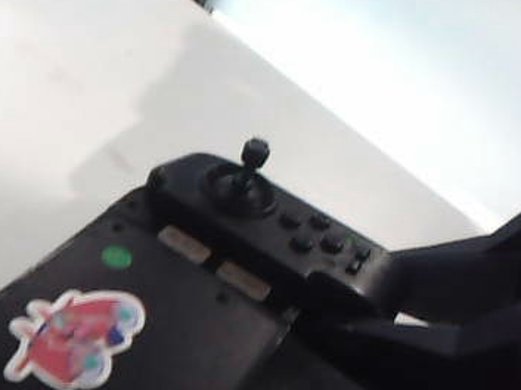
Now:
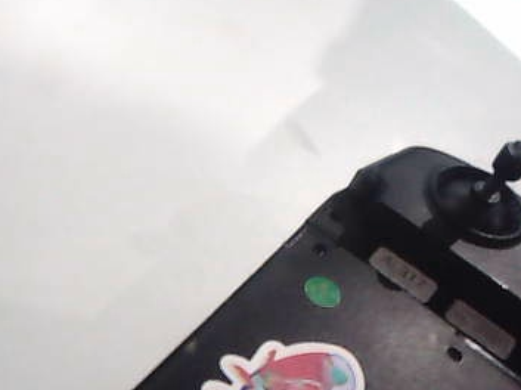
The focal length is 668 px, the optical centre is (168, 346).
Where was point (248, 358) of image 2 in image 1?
[50, 303]
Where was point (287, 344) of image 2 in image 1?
[83, 293]
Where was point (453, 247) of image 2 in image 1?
[219, 221]
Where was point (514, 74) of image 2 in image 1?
[308, 110]
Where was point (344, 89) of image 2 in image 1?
[159, 122]
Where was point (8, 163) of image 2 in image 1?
out of view
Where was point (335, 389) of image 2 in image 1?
[120, 323]
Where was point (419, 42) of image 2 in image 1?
[226, 87]
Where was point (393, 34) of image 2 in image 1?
[203, 81]
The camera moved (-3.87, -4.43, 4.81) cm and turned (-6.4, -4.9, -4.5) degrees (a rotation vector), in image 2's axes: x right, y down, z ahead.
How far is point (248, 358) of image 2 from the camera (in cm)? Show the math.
Same point in image 1: (50, 303)
Lens distortion: small
Corrected for the turn = (50, 303) rotated by (6.4, 4.9, 4.5) degrees = (114, 221)
Parallax in y = 221 - 358 = -137 px
Pixels from centre = 221 - 346 = -125 px
Depth = (focal length * move down - pixels from centre * move ahead) / parallax = (668 * (-4.43) - (-125) * 4.81) / (-137) = (-2959.24 - (-601.25)) / (-137) = -2357.99 / (-137) = 17.2 cm
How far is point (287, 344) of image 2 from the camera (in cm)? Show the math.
Same point in image 1: (83, 293)
Lens distortion: small
Corrected for the turn = (83, 293) rotated by (6.4, 4.9, 4.5) degrees = (147, 213)
Parallax in x = 147 - 287 = -140 px
Pixels from centre = 147 - 168 = -21 px
Depth = (focal length * move right - pixels from centre * move ahead) / parallax = (668 * (-3.87) - (-21) * 4.81) / (-140) = (-2585.16 - (-101.01)) / (-140) = -2484.15 / (-140) = 17.7 cm
